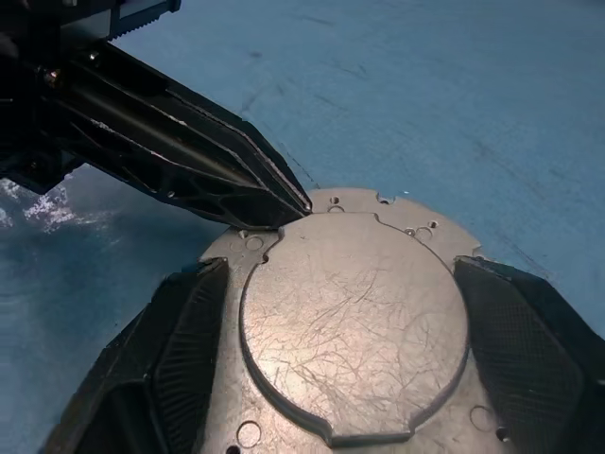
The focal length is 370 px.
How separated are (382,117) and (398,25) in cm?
11.7

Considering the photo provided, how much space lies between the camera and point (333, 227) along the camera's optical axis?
0.107 m

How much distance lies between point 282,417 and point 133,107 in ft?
0.281

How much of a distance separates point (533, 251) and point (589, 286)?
0.085 feet

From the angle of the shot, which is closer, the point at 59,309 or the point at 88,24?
the point at 88,24

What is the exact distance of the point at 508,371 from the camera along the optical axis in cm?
7.8

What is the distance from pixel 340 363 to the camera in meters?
0.083

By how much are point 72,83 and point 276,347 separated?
8.7 centimetres

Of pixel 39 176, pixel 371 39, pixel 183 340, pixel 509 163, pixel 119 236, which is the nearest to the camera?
pixel 183 340

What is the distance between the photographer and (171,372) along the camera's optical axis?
0.066m

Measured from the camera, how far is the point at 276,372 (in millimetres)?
82

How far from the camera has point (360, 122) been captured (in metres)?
0.223

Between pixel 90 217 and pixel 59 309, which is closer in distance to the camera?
pixel 59 309

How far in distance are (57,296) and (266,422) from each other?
115 millimetres

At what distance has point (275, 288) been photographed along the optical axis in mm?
96

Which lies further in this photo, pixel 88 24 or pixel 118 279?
pixel 118 279

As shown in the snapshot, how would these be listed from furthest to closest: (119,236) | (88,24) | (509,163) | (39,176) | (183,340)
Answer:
(509,163)
(119,236)
(39,176)
(88,24)
(183,340)

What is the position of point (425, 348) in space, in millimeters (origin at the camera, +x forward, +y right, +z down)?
(87, 30, 29)

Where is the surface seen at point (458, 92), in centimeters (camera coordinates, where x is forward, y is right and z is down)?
(24.4, 10.5, -8.8)

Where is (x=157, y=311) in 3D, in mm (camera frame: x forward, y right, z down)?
(75, -29, 17)

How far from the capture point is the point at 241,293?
0.323 ft

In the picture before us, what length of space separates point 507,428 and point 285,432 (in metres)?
0.046

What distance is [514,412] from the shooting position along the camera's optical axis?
0.075 m
